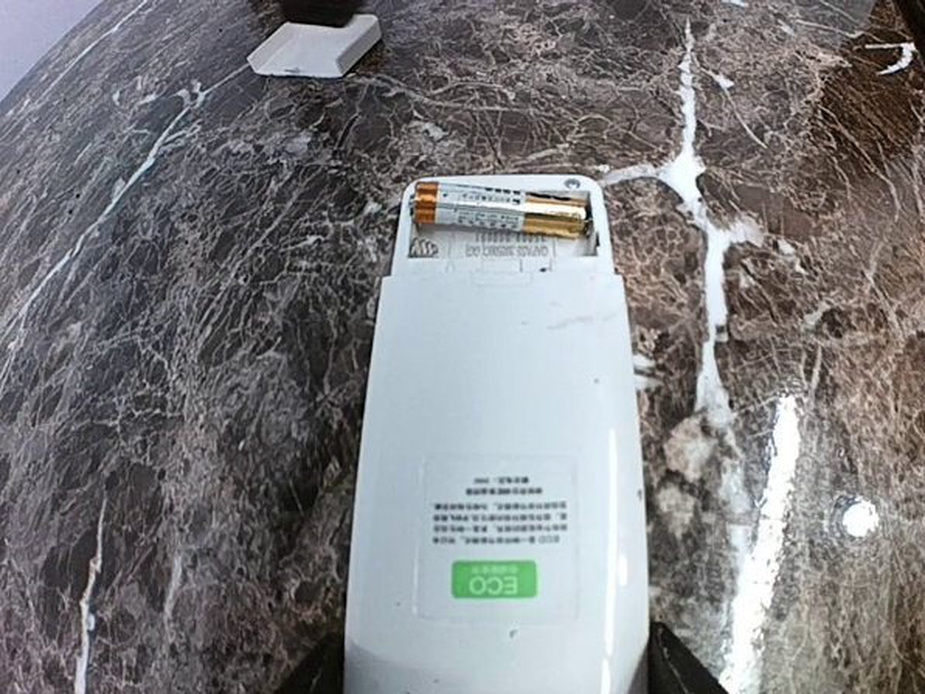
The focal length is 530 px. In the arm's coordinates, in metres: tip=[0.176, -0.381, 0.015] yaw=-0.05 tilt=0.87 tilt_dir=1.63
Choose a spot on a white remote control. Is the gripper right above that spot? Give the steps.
White remote control: at (497, 466)
Spot straight below the gripper: (496, 657)
Error right in the picture ≈ 0.002 m
Error up in the picture ≈ 0.036 m
Picture right, in the arm's axes = (cos(yaw), sin(yaw)) = (cos(-0.05), sin(-0.05)) = (0.999, -0.050)
Picture up, in the arm's axes = (-sin(yaw), cos(yaw)) = (0.050, 0.999)
Move = error right · picture right + error up · picture up = 0.002 · (0.999, -0.050) + 0.036 · (0.050, 0.999) = (0.004, 0.036) m
Goal = tip + move = (0.176, -0.381) + (0.004, 0.036) = (0.180, -0.345) m
Length of the move = √(0.004² + 0.036²) = 0.036 m
Lined up (within 0.02 m)? 0.036 ≥ 0.02, so no
